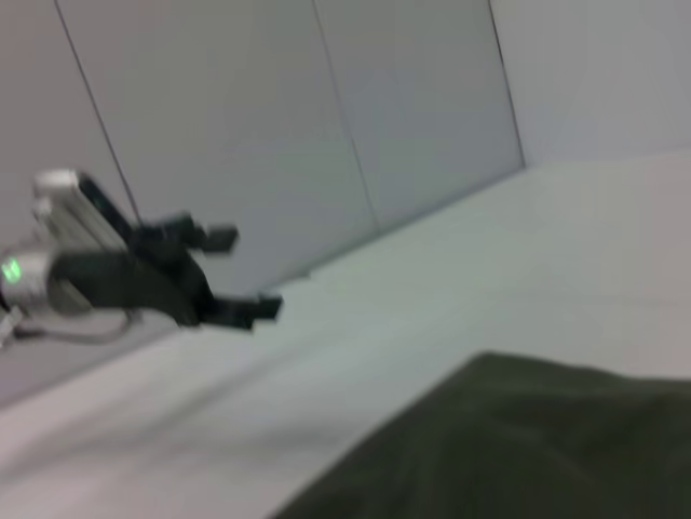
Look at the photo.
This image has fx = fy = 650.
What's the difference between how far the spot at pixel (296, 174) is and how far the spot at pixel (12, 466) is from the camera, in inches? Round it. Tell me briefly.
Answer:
By about 16 in.
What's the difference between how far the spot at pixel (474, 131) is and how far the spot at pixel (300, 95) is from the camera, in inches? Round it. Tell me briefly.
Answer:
By about 9 in.
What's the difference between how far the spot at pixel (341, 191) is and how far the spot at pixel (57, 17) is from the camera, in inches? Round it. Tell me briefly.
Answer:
By about 11 in.
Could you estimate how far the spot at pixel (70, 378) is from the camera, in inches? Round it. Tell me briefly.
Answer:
I'd say 33 in.
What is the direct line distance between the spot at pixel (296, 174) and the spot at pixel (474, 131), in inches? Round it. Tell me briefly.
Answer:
It's about 16 in.
